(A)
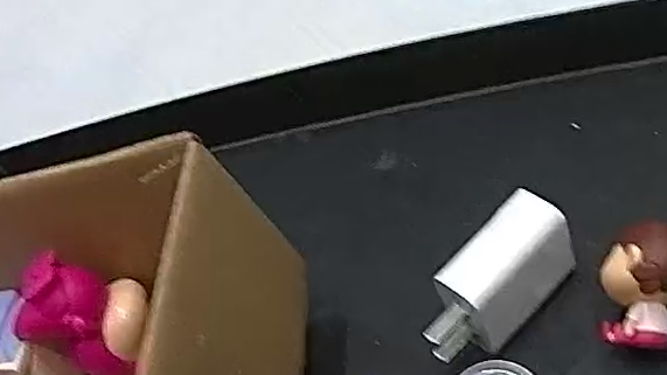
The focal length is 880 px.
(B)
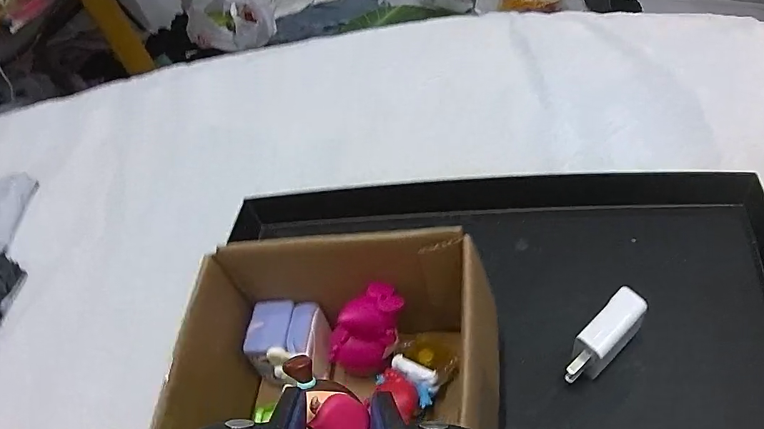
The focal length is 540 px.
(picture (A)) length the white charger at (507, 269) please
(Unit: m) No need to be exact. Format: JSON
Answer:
{"result_m": 0.06}
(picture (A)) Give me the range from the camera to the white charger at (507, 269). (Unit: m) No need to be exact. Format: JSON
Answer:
{"result_m": 0.28}
